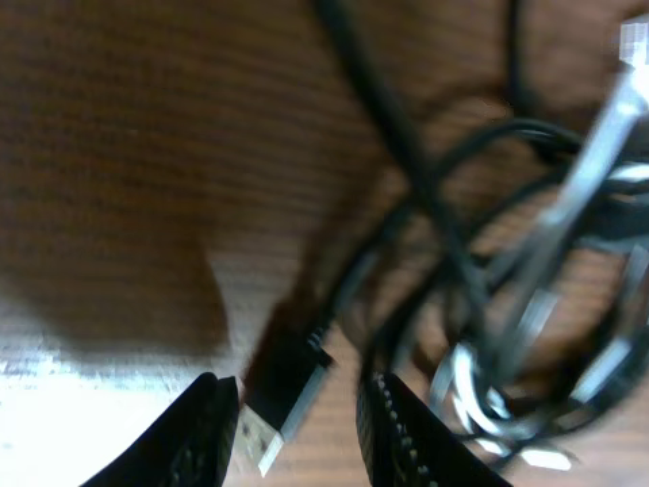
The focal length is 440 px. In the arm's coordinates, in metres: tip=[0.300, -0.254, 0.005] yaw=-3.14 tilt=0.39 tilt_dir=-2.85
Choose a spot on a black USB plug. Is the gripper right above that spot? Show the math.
Black USB plug: pixel (292, 365)
Where the gripper would land: (279, 370)
Gap right in the image ≈ 0.004 m
Gap up in the image ≈ 0.001 m
Image right, in the arm's axes = (cos(yaw), sin(yaw)) = (cos(-3.14), sin(-3.14)) = (-1.000, -0.002)
Image up, in the arm's axes = (-sin(yaw), cos(yaw)) = (0.002, -1.000)
Move = gap right * image right + gap up * image up = 0.004 * (-1.000, -0.002) + 0.001 * (0.002, -1.000) = (-0.004, -0.001) m
New position = tip + move = (0.300, -0.254) + (-0.004, -0.001) = (0.296, -0.255) m
Length of the move = sqrt((-0.004)^2 + (-0.001)^2) = 0.004 m
Lined up (within 0.02 m)? 0.004 < 0.02, so yes
